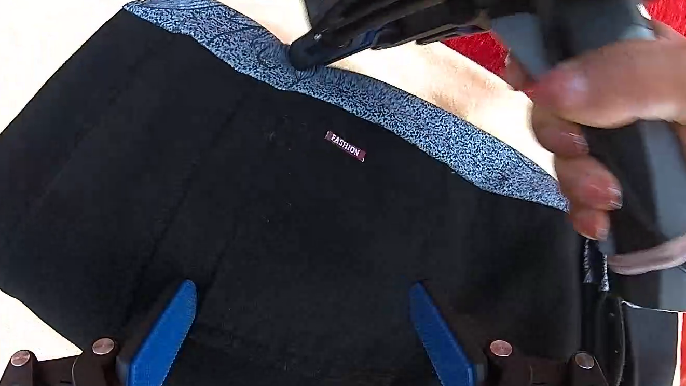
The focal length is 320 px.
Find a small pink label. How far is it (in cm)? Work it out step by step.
Location: (332, 137)
Edges: (326, 133), (364, 157)
Apparent span = sqrt((364 - 326)^2 + (157 - 133)^2) = 45 px
Physical span ≈ 2.1 cm
Distance = focal length * physical span / apparent span = 320 * 2.1 / 45 = 14.9 cm
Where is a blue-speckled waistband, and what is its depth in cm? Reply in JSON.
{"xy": [246, 45], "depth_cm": 15.4}
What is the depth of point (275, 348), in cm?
11.0
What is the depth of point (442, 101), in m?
0.189
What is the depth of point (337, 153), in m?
0.145
